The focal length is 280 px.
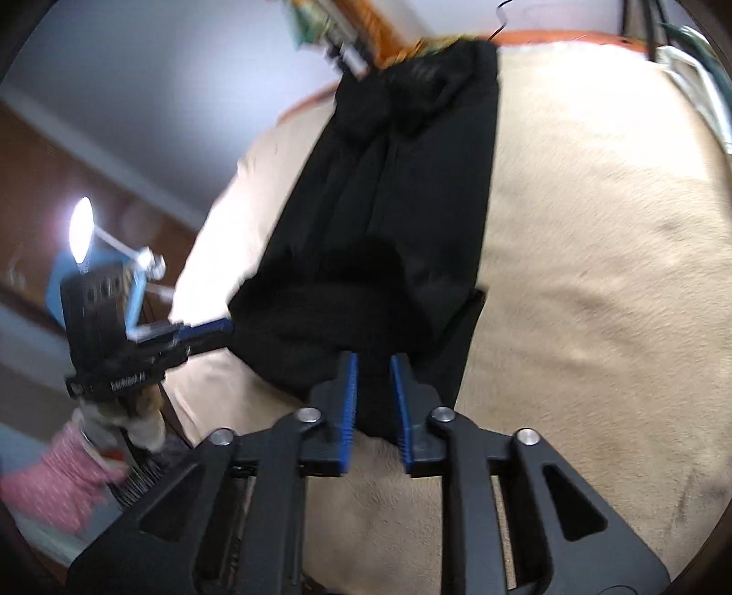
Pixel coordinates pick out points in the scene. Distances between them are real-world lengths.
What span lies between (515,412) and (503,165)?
0.154 metres

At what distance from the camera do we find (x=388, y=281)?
16.6 cm

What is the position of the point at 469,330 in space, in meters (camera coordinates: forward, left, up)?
(0.138, -0.054, -0.019)

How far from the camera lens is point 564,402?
99 millimetres

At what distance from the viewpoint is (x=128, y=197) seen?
1054 millimetres

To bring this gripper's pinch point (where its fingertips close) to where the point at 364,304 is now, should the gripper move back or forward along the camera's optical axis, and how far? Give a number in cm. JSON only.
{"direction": "forward", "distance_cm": 4.0}

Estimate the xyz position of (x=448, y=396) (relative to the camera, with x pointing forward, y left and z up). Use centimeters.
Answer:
(12.9, -4.2, -5.0)

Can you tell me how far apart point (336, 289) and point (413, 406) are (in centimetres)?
10.9

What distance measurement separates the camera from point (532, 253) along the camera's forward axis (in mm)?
133

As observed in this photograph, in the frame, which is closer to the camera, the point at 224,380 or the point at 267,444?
the point at 267,444

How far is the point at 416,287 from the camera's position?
0.151 m

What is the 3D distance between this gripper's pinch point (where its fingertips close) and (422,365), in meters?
0.031

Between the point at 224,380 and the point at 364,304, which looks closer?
the point at 364,304

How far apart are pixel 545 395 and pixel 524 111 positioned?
211 mm

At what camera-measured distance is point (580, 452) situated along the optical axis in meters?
0.084

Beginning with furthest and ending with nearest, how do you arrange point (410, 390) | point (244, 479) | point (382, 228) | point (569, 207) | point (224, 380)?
point (224, 380) → point (382, 228) → point (569, 207) → point (410, 390) → point (244, 479)

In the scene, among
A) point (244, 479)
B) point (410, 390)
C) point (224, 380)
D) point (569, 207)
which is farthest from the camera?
point (224, 380)

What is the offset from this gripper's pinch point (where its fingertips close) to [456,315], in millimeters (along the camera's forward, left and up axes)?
(10, -46, 26)

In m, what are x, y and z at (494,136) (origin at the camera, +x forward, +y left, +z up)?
(0.172, -0.098, 0.118)

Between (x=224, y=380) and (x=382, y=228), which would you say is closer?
(x=382, y=228)

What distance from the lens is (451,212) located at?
0.165 meters

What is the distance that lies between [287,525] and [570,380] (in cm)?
12.6

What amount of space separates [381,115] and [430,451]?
0.869 feet

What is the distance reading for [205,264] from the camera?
1.353ft

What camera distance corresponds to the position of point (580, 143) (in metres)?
0.134

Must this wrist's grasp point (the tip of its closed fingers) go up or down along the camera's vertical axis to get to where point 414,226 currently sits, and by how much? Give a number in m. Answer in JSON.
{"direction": "up", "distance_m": 0.079}

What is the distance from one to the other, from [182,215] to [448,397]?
65.86 inches
